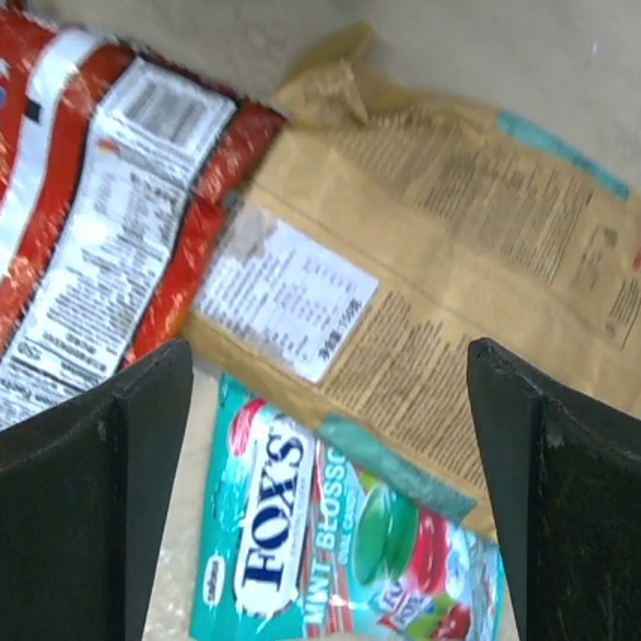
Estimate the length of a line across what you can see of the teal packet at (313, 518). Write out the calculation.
Real span ≈ 14.1 cm
Edge pixels: (205, 507), (477, 537)
Apparent span = √((477 - 205)² + (537 - 507)²) = 274 px
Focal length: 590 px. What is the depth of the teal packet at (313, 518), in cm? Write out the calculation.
Distance from the camera = focal length · real span / apparent span = 590 · 14.1 / 274 = 30.4 cm
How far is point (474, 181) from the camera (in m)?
0.314
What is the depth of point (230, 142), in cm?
27.4
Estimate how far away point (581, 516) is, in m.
0.082
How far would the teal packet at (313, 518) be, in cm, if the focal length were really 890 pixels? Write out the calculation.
Distance from the camera = focal length · real span / apparent span = 890 · 14.1 / 274 = 45.8 cm
